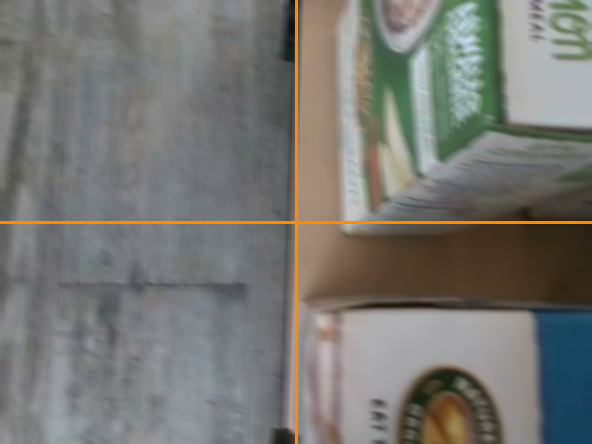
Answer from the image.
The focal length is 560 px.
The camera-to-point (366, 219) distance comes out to 265 mm.
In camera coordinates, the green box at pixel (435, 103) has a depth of 160 mm.
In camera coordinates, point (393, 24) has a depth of 201 mm.
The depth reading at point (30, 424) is 376 mm.
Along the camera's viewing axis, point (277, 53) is 425 mm out.
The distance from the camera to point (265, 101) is 419 mm.
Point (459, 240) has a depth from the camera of 329 mm.
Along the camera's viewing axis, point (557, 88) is 130 mm out.
